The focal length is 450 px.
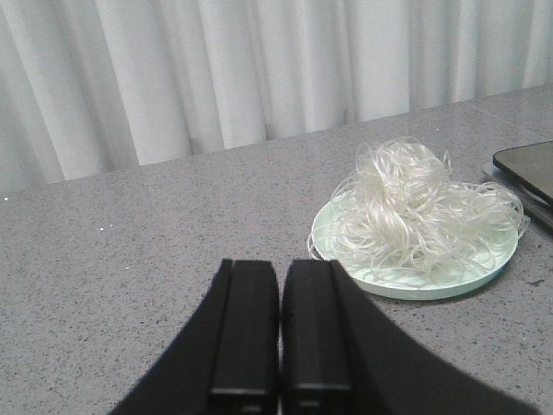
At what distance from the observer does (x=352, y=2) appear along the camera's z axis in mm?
687

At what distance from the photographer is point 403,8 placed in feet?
2.207

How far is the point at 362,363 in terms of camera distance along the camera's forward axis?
0.075m

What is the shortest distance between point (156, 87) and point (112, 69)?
0.068 m

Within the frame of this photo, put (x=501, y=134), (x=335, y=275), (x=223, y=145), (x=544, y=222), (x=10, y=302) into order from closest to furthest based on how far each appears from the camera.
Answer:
(x=335, y=275) → (x=544, y=222) → (x=10, y=302) → (x=501, y=134) → (x=223, y=145)

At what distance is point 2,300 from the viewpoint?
0.456 meters

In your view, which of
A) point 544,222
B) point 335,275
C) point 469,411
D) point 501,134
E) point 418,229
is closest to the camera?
point 469,411

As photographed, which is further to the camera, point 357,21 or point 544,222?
point 357,21

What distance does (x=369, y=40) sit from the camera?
2.299ft

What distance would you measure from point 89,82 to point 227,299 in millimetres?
685

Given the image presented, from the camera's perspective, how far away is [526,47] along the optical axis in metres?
0.753

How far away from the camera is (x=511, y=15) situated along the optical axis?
741 mm

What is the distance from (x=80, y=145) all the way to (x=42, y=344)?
0.379 meters

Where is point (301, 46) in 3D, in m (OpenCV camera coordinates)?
(0.038, -0.244, 0.673)

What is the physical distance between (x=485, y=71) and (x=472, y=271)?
53.4cm

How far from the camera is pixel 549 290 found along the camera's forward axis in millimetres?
356

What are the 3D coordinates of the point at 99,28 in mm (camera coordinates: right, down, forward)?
(-253, -255, 642)

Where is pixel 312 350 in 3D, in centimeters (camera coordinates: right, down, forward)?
(0.7, 2.6, 8.5)

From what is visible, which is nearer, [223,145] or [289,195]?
[289,195]

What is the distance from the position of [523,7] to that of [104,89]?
0.688 m

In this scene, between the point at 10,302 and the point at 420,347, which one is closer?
the point at 420,347

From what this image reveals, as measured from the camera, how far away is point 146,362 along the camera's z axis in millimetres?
357
